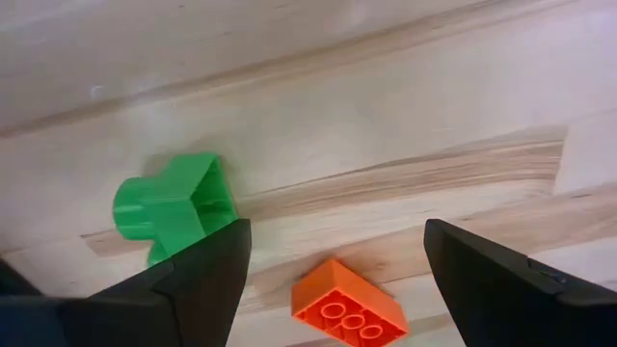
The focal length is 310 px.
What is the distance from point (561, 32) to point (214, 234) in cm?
14.2

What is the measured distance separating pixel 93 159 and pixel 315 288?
11.9 centimetres

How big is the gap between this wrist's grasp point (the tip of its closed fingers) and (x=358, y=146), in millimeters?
43

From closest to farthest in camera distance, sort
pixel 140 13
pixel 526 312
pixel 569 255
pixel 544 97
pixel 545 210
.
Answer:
1. pixel 526 312
2. pixel 140 13
3. pixel 544 97
4. pixel 545 210
5. pixel 569 255

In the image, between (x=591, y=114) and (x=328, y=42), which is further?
(x=591, y=114)

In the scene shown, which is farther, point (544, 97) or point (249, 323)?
point (249, 323)

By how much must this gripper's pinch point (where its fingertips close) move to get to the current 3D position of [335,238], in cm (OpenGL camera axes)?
(0.3, -1.4, -5.6)

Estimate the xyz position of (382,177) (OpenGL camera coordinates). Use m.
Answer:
(0.033, -0.001, -0.146)

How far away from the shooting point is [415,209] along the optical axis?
0.517 feet

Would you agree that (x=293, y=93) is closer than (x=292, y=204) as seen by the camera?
Yes

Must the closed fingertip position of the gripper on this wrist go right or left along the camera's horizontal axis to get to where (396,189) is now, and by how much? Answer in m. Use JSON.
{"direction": "right", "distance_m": 0.031}

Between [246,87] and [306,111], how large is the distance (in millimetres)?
25

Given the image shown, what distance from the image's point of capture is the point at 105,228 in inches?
5.98

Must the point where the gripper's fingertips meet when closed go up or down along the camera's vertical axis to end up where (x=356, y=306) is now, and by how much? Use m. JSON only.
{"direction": "down", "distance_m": 0.052}

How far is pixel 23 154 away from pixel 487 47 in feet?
0.623

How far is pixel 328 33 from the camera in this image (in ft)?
0.362

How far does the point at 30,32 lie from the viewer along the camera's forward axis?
0.104 meters

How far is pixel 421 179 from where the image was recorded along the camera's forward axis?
0.148 meters

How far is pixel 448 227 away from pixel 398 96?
0.056m

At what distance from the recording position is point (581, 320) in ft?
0.168

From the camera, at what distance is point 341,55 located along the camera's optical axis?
115 mm

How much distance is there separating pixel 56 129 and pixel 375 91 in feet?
0.419

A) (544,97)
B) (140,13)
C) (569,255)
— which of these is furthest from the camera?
(569,255)

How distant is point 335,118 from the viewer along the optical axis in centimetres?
12.8

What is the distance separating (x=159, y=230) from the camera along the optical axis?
4.48 inches

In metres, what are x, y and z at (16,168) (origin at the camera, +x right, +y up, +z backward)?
(-0.125, 0.003, -0.131)

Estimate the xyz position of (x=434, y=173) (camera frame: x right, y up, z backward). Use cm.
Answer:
(5.8, 0.2, -14.6)
